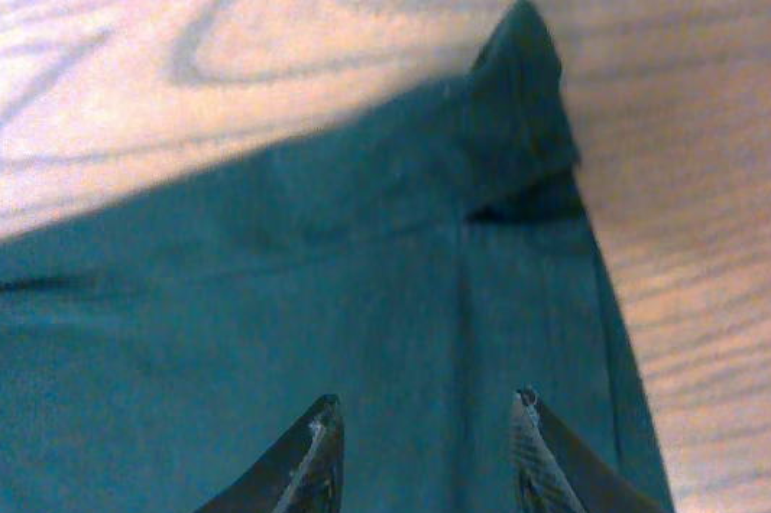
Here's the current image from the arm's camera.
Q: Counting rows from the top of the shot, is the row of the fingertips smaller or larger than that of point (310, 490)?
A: smaller
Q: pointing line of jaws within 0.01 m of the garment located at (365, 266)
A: no
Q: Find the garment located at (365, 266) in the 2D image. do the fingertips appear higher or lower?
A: lower
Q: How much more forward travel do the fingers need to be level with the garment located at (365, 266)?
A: 99 mm
